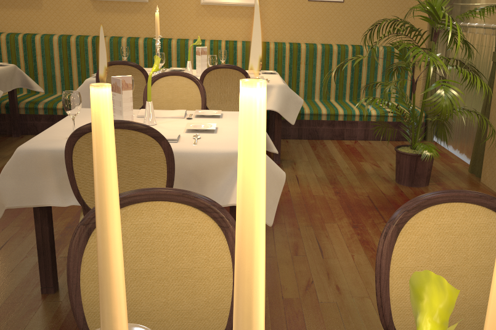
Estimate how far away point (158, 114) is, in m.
3.274
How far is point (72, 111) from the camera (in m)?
2.587
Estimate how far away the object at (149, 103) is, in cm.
303.7
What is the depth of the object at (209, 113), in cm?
335.0
